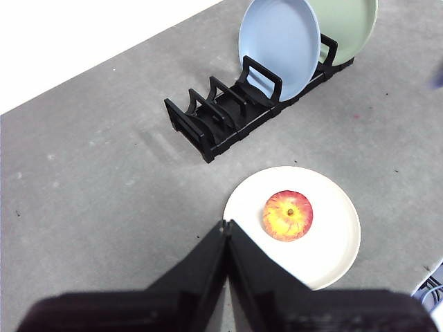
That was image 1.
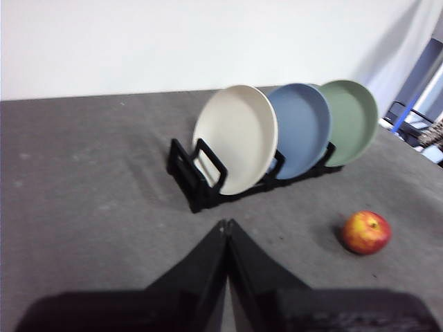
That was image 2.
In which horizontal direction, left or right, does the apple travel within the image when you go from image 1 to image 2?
right
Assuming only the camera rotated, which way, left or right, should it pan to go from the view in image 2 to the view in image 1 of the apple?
right
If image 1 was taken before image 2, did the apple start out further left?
yes
